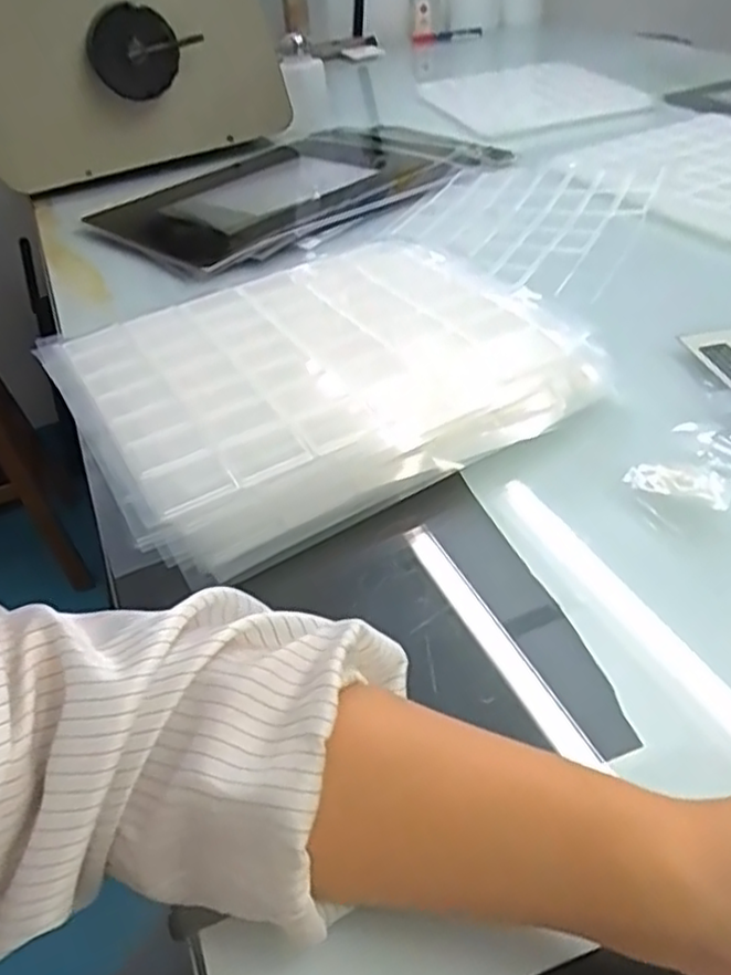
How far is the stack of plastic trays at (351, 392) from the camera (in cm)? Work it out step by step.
Edges: (138, 546), (583, 333)
Real span ≈ 31.8 cm
Apparent span = √((583 - 138)² + (546 - 333)²) = 493 px
Focal length ≈ 780 px
Depth = focal length × real span / apparent span = 780 × 31.8 / 493 = 50.3 cm
